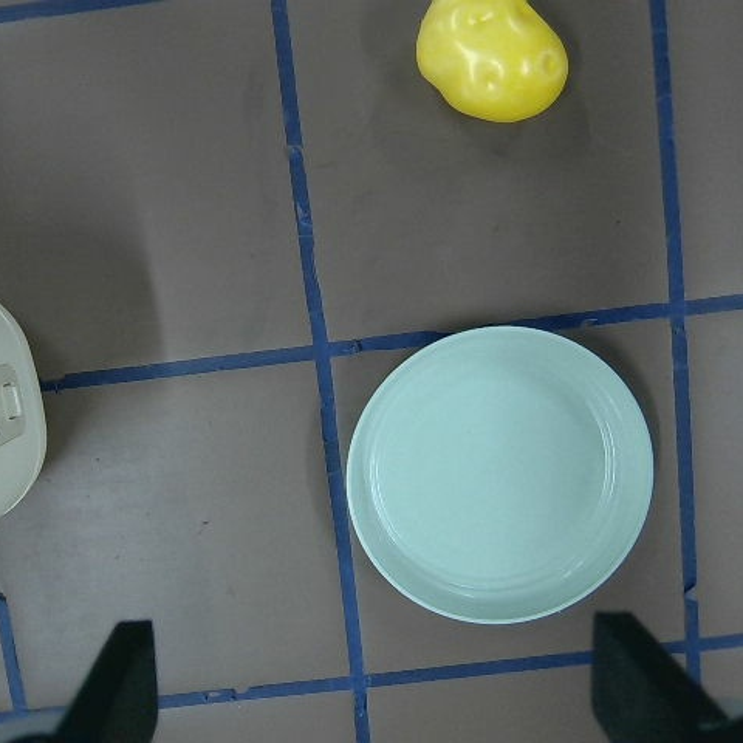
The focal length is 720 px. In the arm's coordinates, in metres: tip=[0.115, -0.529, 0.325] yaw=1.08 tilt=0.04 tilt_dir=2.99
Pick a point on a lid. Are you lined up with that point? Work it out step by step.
Lid: pixel (500, 465)
Going straight down, the gripper lands at: (342, 421)
Offset right in the picture ≈ 0.107 m
Offset up in the picture ≈ -0.032 m
Picture right, in the arm's axes = (cos(yaw), sin(yaw)) = (cos(1.08), sin(1.08)) = (0.471, 0.882)
Picture up, in the arm's axes = (-sin(yaw), cos(yaw)) = (-0.882, 0.471)
Move = offset right * picture right + offset up * picture up = 0.107 * (0.471, 0.882) + (-0.032) * (-0.882, 0.471) = (0.079, 0.079) m
Target = tip + move = (0.115, -0.529) + (0.079, 0.079) = (0.194, -0.450) m
Length of the move = sqrt(0.079^2 + 0.079^2) = 0.112 m
Lined up (within 0.02 m)? 0.112 >= 0.02, so no
